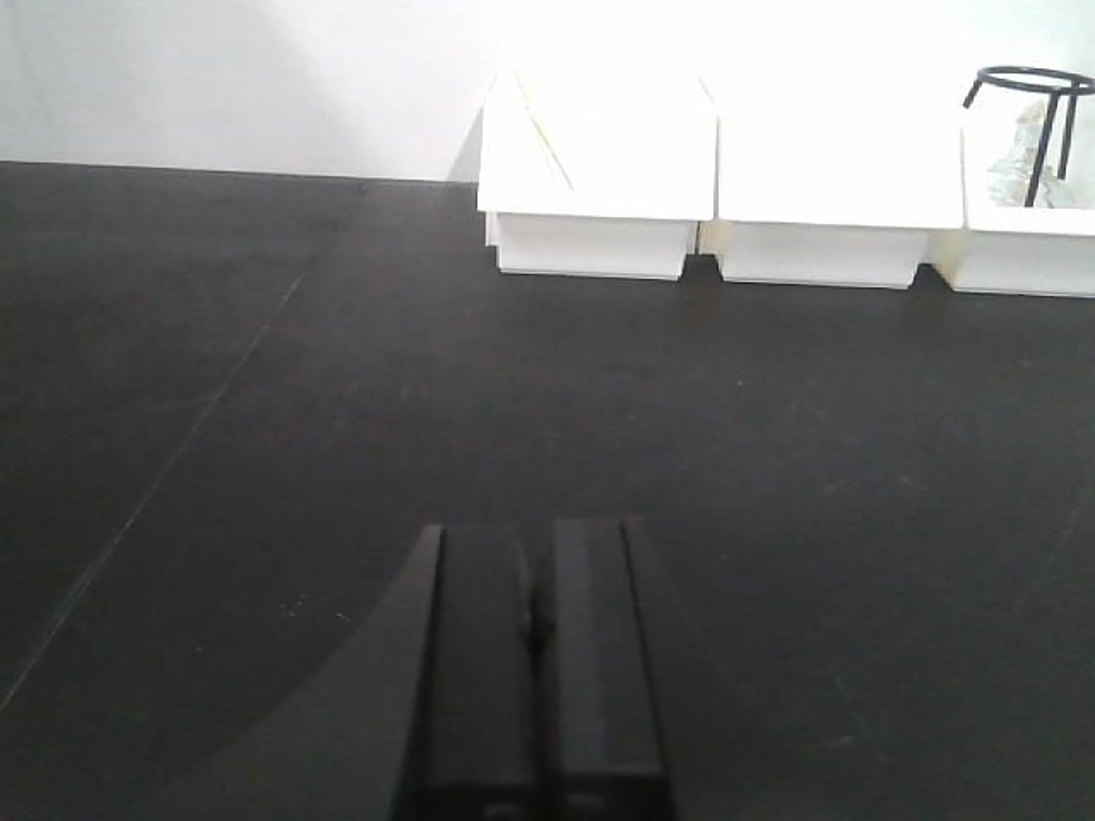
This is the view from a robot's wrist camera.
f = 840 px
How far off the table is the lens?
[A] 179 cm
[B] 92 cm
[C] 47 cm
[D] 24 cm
[D]
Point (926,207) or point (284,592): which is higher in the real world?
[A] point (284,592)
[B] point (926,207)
[B]
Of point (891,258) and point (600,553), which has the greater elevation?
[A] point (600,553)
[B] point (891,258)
[A]
